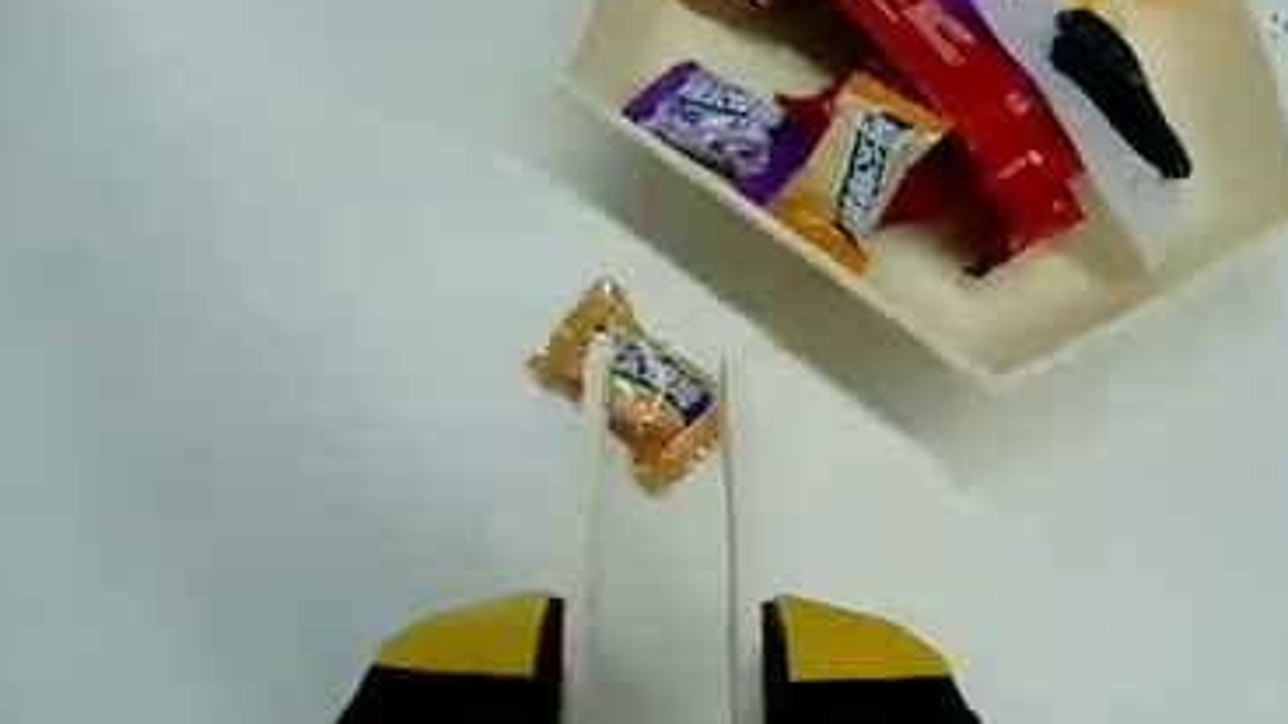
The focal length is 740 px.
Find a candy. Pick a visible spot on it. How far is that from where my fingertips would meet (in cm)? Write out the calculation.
Where the fingertips would meet: pixel (712, 571), depth: about 12.8 cm
Candy: pixel (663, 407), depth: about 15.7 cm
Ahead = object depth - fingertip depth = 15.7 - 12.8 = 2.9 cm
Right of the fingertips: about -0.9 cm
Down from the fingertips: about -2.6 cm
Distance = sqrt(ahead^2 + right^2 + down^2) = sqrt(2.9^2 + (-0.9)^2 + (-2.6)^2) = 4.0 cm
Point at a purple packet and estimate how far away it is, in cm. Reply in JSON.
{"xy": [726, 127], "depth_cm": 17.6}
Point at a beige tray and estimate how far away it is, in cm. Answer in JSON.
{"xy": [1202, 43], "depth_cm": 17.8}
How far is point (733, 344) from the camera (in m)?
0.17
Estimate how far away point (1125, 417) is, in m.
0.15
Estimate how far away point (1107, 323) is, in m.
0.13
